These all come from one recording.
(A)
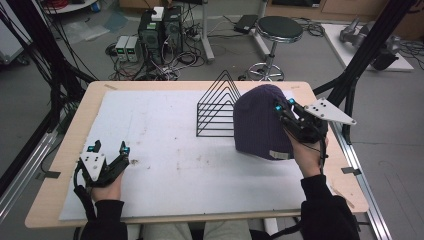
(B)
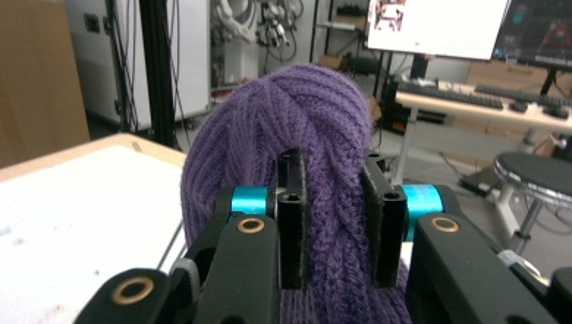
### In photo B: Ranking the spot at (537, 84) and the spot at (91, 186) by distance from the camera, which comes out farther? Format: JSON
{"estimate": "spot at (537, 84)"}

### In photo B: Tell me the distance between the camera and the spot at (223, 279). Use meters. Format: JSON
{"estimate_m": 0.056}

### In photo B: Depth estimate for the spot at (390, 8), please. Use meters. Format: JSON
{"estimate_m": 1.554}

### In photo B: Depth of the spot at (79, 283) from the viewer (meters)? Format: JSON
{"estimate_m": 0.363}

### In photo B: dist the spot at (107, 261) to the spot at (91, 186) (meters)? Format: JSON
{"estimate_m": 0.204}

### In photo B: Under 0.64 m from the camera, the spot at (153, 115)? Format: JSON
{"estimate": false}

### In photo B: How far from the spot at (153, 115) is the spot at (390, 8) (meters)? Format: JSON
{"estimate_m": 1.270}

